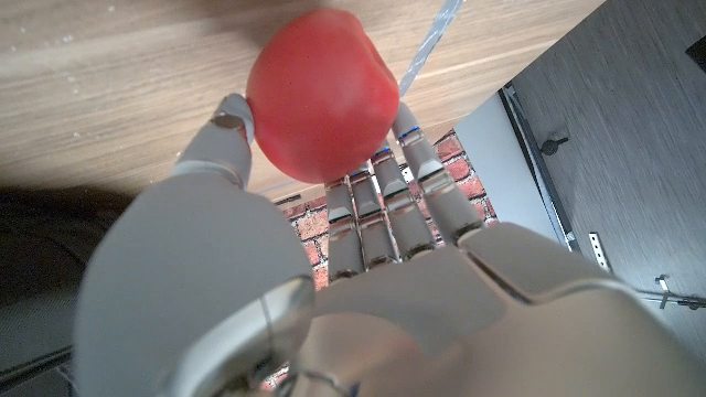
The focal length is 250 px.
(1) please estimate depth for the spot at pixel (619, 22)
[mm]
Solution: Roughly 1040mm from the viewpoint.
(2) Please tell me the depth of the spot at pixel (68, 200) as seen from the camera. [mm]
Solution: Approximately 243mm.
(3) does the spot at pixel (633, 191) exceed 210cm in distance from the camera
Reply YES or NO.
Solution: NO
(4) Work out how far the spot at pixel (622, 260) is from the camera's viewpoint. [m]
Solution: It's about 1.27m away.
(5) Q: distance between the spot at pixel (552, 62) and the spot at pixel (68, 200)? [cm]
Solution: Best guess: 189cm.
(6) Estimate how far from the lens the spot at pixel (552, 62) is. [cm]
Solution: It's 133cm away.
